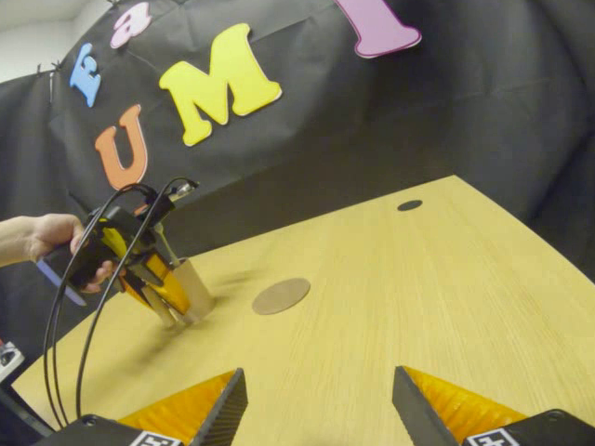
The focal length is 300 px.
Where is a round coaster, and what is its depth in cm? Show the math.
Pixel: (284, 295)
Edges: (253, 310), (308, 282)
Size in pixels = √((308 − 253)² + (310 − 282)²) = 62 px
Actual size ≈ 9.2 cm
Distance = focal length × actual size / size in pixels = 300 × 9.2 / 62 = 44.5 cm
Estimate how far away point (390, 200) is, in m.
0.671
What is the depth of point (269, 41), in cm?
60.1
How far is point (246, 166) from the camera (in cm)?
76.0
